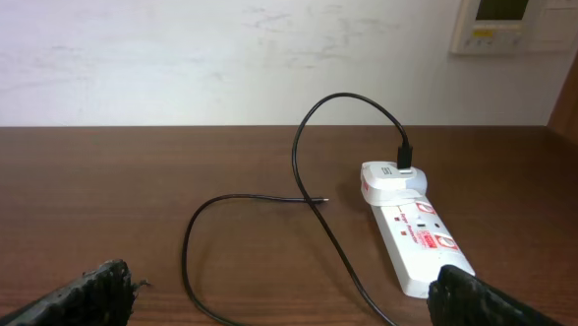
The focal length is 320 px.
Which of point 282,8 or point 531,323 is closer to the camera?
point 531,323

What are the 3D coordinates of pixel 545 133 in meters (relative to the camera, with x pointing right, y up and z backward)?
(0.500, 0.058, -0.623)

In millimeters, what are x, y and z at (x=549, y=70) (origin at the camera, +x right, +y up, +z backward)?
(489, 174, -599)

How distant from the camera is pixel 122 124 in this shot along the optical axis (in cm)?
61.8

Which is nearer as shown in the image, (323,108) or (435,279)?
(435,279)

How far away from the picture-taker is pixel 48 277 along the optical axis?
30.4 centimetres

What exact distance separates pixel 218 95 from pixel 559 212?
548 mm

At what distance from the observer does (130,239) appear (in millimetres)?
351

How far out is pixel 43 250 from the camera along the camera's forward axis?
0.335 metres

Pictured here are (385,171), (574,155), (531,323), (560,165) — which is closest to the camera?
(531,323)

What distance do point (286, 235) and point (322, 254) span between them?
4.7cm

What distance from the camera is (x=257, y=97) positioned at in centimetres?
60.2

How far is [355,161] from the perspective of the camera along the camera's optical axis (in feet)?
1.687

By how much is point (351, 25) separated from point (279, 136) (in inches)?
9.00

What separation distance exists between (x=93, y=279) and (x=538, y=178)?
0.580m

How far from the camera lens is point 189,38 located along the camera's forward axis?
21.43 inches

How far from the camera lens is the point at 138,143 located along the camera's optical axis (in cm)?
55.6

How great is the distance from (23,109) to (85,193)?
0.319 metres

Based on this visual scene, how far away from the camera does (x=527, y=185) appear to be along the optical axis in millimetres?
460

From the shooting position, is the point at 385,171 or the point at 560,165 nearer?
the point at 385,171

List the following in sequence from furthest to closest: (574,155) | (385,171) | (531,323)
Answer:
(574,155) > (385,171) > (531,323)

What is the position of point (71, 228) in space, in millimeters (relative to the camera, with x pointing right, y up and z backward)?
(-254, -76, -366)

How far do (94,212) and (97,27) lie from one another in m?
0.330
